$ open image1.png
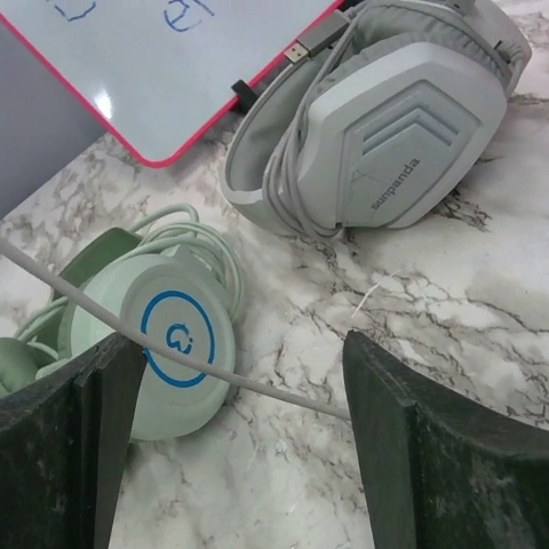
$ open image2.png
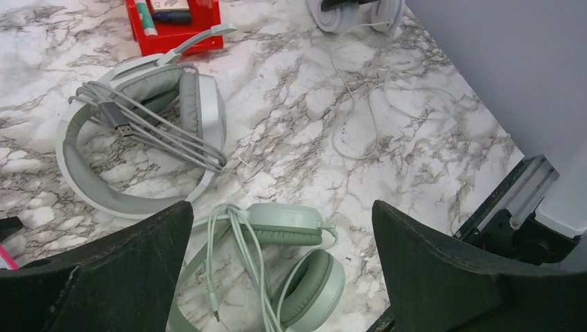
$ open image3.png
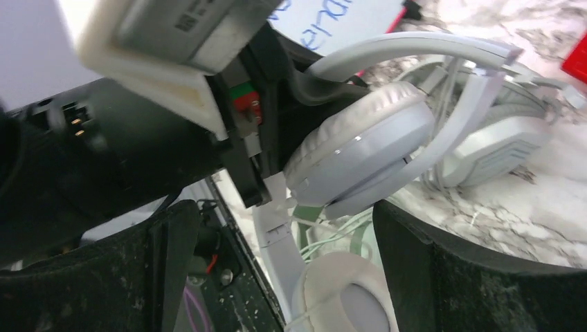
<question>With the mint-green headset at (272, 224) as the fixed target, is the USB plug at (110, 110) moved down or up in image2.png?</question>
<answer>Down</answer>
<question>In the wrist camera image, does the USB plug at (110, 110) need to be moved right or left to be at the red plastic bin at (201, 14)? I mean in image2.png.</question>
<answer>Right</answer>
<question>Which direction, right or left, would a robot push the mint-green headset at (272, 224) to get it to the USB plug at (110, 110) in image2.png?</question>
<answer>Left</answer>
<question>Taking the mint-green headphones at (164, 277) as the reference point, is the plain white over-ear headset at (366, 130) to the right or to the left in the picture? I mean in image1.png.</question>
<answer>Right</answer>
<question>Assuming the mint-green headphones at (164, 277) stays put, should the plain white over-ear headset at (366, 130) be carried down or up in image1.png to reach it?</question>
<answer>Down</answer>
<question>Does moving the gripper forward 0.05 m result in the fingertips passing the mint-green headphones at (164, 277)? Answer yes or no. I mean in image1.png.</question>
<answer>No</answer>
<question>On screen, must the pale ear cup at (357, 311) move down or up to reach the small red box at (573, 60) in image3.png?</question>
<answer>Up</answer>
